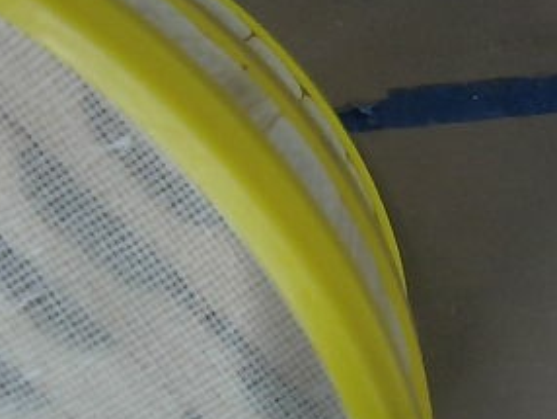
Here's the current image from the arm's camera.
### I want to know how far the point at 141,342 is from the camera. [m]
0.151 meters

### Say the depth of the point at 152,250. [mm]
146 millimeters

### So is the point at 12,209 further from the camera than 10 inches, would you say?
no

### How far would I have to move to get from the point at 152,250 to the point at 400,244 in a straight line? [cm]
10.5 centimeters

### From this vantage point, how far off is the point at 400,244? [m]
0.237 meters

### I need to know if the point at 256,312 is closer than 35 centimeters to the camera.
yes

